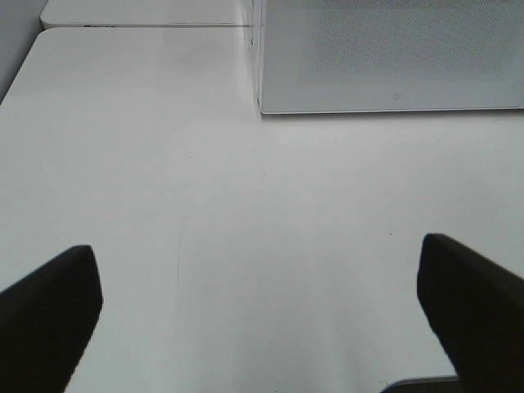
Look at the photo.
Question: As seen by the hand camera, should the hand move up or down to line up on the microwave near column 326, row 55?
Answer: up

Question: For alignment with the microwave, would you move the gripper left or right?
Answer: right

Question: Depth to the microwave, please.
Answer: approximately 47.0 centimetres

